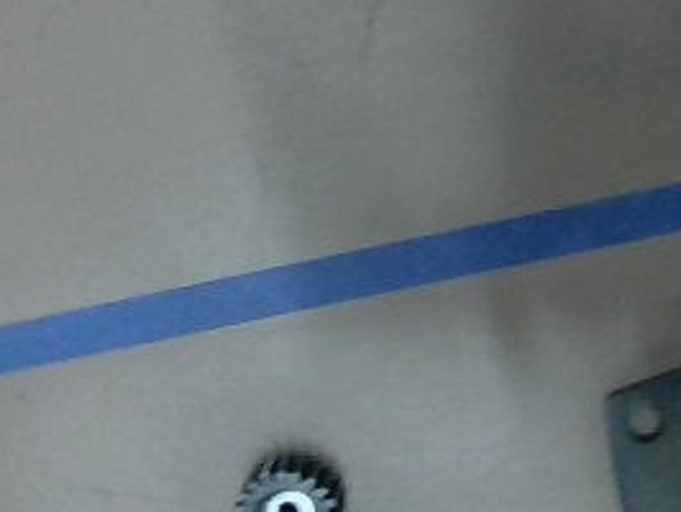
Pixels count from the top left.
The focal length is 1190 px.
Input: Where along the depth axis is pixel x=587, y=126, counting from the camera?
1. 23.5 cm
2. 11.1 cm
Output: 1. 23.5 cm
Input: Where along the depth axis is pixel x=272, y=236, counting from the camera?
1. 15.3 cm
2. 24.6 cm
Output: 2. 24.6 cm
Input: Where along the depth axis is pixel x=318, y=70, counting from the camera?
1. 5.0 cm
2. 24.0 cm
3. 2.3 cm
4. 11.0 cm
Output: 2. 24.0 cm
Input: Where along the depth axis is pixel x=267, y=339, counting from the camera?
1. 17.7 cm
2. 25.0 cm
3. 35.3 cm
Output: 2. 25.0 cm
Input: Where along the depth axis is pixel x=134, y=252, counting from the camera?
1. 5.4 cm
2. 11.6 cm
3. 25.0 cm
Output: 3. 25.0 cm
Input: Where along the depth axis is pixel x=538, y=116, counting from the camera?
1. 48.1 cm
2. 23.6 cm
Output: 2. 23.6 cm
